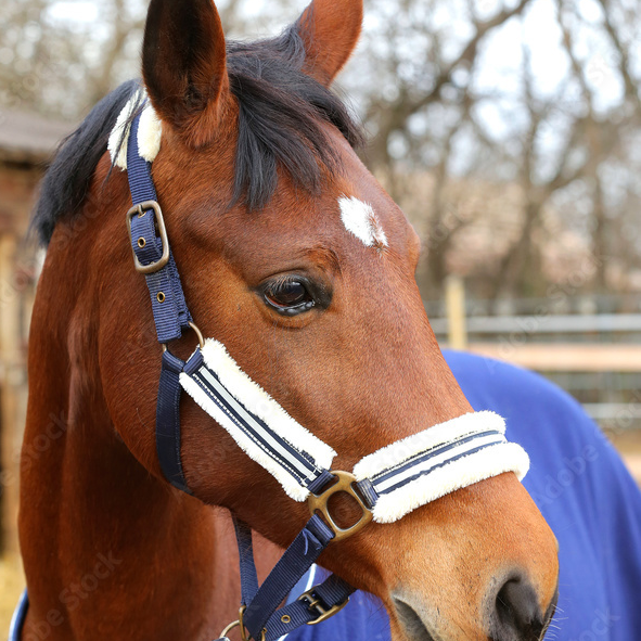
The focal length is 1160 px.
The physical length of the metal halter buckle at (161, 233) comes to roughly 6.0 cm.
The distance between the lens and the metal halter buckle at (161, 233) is 97.1 cm.
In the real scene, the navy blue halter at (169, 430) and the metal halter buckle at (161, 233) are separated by 16.4 cm, point to point.
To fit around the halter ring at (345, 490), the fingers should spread 5.4 cm.
